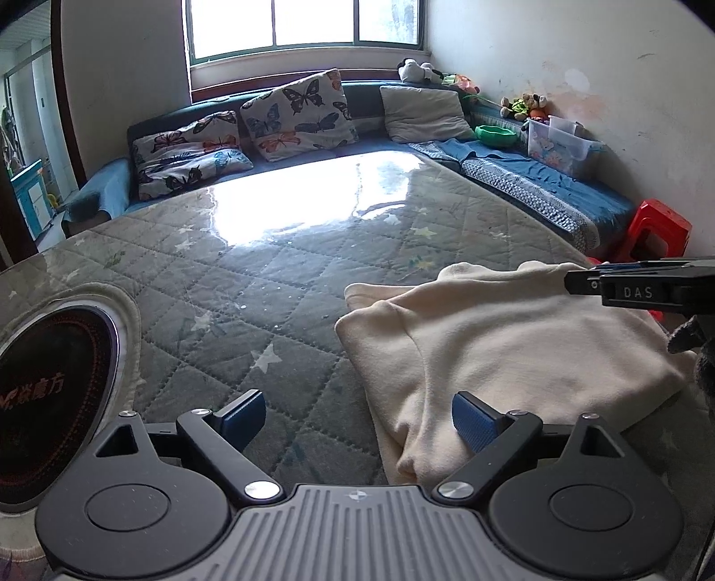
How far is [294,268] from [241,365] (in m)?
0.114

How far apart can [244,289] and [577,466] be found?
0.269 meters

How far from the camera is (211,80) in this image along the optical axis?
1.786 metres

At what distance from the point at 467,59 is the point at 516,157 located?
3.892ft

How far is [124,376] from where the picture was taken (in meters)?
0.205

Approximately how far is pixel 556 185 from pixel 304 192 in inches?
56.39

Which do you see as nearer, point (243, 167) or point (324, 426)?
point (324, 426)

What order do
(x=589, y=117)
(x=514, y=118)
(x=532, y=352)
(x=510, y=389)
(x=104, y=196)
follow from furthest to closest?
(x=514, y=118)
(x=589, y=117)
(x=104, y=196)
(x=532, y=352)
(x=510, y=389)

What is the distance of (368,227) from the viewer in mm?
350

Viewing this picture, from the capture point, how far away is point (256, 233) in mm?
345

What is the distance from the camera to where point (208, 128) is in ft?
4.645

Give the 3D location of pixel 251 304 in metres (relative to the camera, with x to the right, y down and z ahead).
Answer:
(-0.087, -0.009, 0.261)

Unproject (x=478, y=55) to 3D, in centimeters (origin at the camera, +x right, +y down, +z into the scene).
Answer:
(90.1, -196.7, 182.2)

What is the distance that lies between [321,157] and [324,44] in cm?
147.4

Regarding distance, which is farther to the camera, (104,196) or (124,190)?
(124,190)

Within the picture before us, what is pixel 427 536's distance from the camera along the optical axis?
1.96 inches

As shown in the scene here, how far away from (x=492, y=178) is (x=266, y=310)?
4.916 ft

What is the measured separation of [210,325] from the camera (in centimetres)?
24.3

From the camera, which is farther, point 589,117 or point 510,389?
point 589,117

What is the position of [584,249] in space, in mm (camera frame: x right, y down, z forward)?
(911, -270, 1106)

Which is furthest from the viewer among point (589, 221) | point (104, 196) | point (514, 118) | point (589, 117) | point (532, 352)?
point (514, 118)

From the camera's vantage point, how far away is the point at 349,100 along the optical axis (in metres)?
1.715

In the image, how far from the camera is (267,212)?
0.384 meters
